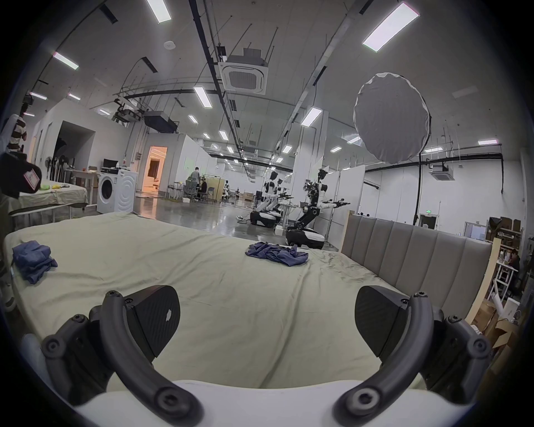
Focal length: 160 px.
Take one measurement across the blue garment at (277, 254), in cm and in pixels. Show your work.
Physical size ≈ 36.3 cm
Edges: (246, 251), (308, 257)
Size in the image = √((308 - 246)² + (257 - 251)²) = 62 px
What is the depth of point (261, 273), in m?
0.65
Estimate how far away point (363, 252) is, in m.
0.96
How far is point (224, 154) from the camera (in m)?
7.33
